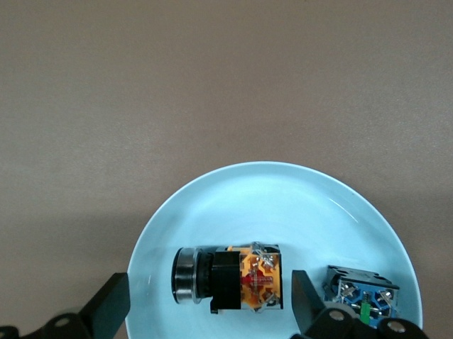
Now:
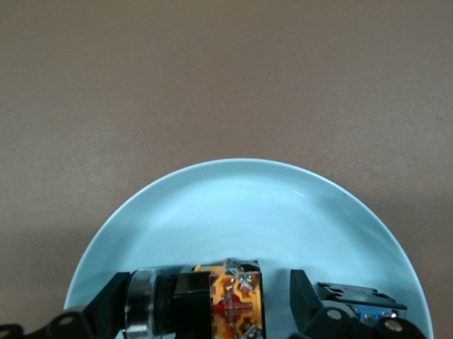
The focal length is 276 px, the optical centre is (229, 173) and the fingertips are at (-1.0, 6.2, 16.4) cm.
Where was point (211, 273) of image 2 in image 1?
[241, 253]
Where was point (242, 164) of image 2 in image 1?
[267, 166]
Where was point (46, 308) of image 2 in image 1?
[109, 273]
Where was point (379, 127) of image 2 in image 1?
[389, 135]
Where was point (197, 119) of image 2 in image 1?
[230, 125]
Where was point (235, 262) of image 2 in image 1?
[259, 245]
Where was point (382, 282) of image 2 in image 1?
[382, 267]
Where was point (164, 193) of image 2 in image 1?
[203, 188]
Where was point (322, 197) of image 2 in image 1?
[334, 195]
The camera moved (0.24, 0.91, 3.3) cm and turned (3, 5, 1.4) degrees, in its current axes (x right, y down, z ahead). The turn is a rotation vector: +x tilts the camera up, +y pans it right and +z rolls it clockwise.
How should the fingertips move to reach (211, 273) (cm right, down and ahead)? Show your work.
Match in image 1: (241, 253)
Lens distortion: small
With the camera's turn undone = (241, 253) rotated by (-3, -5, -1.4) degrees = (219, 269)
Shift in x = 219 - 211 = 8 px, too small to triangulate
Depth: about 13.5 cm
Right of the camera = (x - centre x) * depth / focal length = (211 - 229) * 13.5 / 276 = -0.9 cm
Down from the camera = (y - centre y) * depth / focal length = (273 - 173) * 13.5 / 276 = 4.9 cm
From the fingertips = (right, down, depth) - fingertips = (-0.9, 4.9, 13.5) - (-1.0, 6.2, 16.4) = (0.1, -1.3, -2.9) cm
If I closed now, would that point be between the fingertips? maybe
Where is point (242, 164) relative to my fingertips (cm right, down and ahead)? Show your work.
Match in image 1: (267, 166)
Lens distortion: small
With the camera's turn undone = (267, 166) rotated by (-3, -5, -1.4) degrees = (243, 180)
Shift in y = 180 - 164 = 16 px
Pixels from centre = 180 - 173 = 7 px
Depth = (focal length * move down - pixels from centre * move ahead) / shift = (276 * 0.91 - 7 * 3.3) / 16 = (251.16 - 23.1) / 16 = 228.06 / 16 = 14.3 cm
Right of the camera = (x - centre x) * depth / focal length = (242 - 229) * 14.3 / 276 = 0.7 cm
Down from the camera = (y - centre y) * depth / focal length = (164 - 173) * 14.3 / 276 = -0.5 cm
From the fingertips = (right, down, depth) - fingertips = (0.7, -0.5, 14.3) - (-1.0, 6.2, 16.4) = (1.7, -6.7, -2.1) cm
If I closed now, would that point be between the fingertips? no
